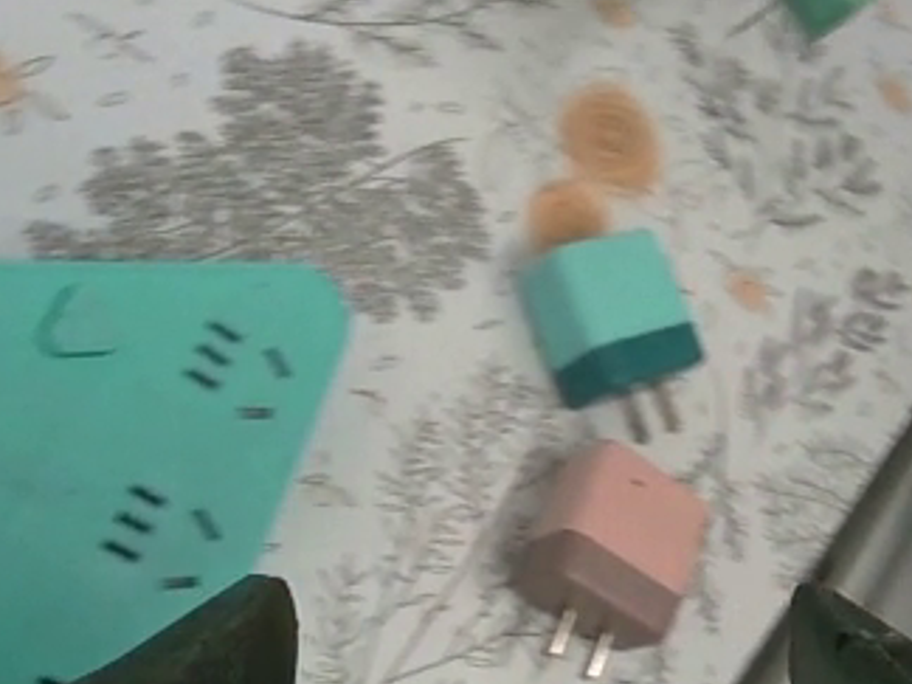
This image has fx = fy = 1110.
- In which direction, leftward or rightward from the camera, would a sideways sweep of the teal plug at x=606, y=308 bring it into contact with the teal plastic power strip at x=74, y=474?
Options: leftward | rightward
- leftward
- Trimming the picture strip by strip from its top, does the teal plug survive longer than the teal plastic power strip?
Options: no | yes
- no
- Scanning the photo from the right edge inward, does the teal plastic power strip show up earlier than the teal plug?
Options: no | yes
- no
